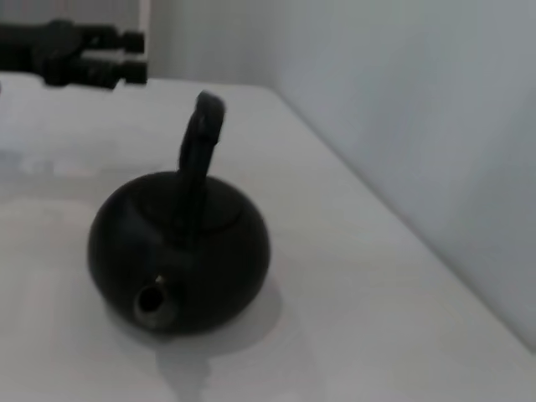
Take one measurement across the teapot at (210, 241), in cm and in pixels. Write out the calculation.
Physical size: about 11.7 cm
Opposite edges: (137, 178), (261, 286)
Size in pixels = sqrt((261 - 137)^2 + (286 - 178)^2) = 164 px
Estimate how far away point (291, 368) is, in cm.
35.6
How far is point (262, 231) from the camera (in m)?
0.364
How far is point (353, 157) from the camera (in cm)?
61.5
